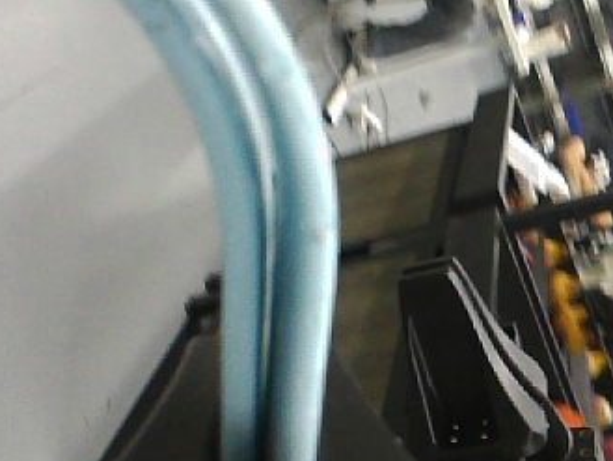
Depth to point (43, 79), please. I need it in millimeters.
1828 mm
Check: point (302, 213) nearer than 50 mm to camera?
no
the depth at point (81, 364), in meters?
1.729 m
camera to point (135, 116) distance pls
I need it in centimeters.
212.2 cm
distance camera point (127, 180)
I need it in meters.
2.032 m
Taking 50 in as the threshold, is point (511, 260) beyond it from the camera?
yes
